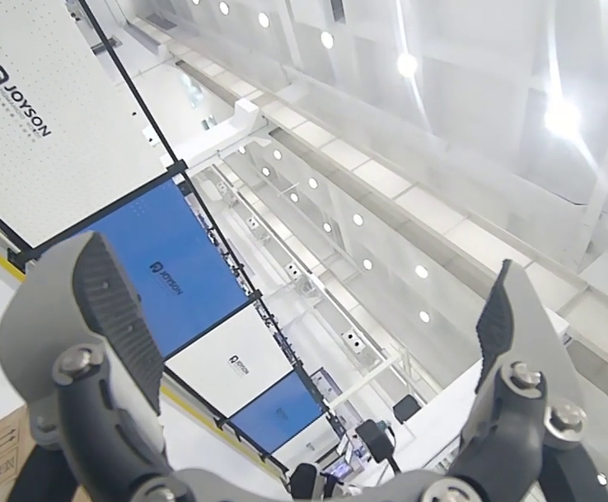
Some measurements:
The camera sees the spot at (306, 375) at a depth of 15.9 feet.
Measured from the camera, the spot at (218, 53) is 46.7 feet away.
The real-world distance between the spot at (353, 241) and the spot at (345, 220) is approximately 2.5 feet.
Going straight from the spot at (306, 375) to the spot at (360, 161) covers 26.9 feet.
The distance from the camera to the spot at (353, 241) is 41.7 feet.
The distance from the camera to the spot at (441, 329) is 36.7 feet.
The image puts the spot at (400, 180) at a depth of 36.4 feet.
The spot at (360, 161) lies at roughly 38.3 feet from the camera.
